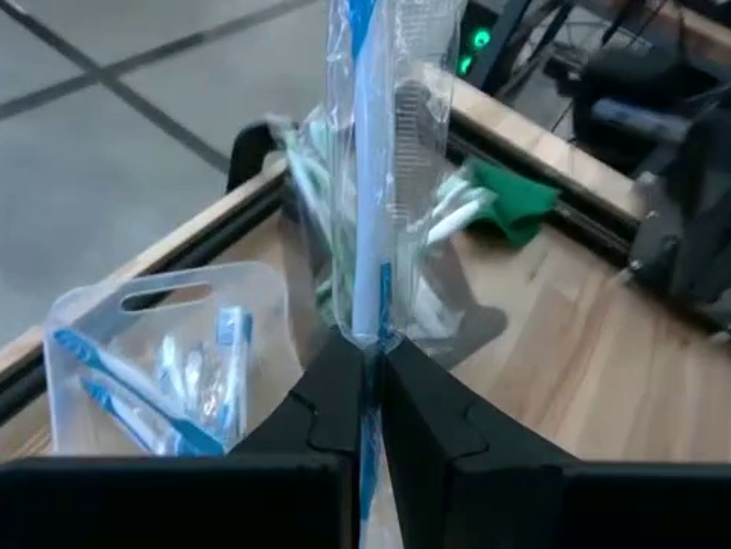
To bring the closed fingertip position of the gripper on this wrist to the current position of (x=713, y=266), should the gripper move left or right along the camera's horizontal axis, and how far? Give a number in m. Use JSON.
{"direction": "right", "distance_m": 0.140}

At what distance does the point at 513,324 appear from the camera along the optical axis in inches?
18.16

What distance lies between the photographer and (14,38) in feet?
5.849

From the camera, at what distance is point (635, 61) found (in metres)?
0.248

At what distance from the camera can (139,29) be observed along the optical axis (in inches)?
81.38

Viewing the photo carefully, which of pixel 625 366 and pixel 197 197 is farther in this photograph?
pixel 197 197

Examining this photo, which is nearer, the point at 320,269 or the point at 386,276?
the point at 386,276

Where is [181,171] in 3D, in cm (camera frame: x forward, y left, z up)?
(162.3, 62.2, 34.8)

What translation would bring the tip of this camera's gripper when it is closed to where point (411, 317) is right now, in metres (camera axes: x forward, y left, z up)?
(0.262, -0.033, -0.012)

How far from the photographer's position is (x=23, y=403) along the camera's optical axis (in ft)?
0.940

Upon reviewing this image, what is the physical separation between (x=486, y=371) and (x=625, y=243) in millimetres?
258

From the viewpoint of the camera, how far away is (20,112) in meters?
1.564

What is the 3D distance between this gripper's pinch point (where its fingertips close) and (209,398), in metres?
0.210

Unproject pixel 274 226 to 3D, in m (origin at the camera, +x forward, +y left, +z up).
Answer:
(0.440, 0.082, 0.043)

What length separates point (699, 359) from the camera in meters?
0.507

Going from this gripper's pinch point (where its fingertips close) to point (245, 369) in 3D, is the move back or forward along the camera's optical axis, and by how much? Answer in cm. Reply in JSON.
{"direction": "forward", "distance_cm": 20.0}

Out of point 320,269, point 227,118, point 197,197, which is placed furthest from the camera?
point 227,118

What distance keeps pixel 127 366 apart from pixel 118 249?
49.55 inches

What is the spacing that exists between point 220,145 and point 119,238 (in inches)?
22.00

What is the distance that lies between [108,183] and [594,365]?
1496 mm

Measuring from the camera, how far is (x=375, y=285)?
0.101 m

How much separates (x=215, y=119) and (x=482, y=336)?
174.7cm

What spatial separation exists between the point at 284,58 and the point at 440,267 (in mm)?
2149

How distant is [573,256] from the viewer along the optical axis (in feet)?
1.796

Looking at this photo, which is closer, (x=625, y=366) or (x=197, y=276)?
(x=197, y=276)

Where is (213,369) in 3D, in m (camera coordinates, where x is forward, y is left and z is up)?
(0.301, 0.095, -0.060)

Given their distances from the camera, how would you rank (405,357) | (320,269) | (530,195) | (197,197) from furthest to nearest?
(197,197)
(530,195)
(320,269)
(405,357)
